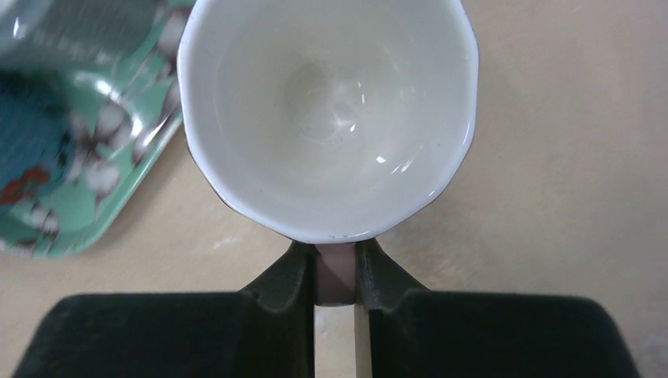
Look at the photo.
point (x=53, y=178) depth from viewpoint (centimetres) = 19.3
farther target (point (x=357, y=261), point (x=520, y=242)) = point (x=520, y=242)
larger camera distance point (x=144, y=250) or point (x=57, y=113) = point (x=144, y=250)
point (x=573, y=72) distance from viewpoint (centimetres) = 22.0
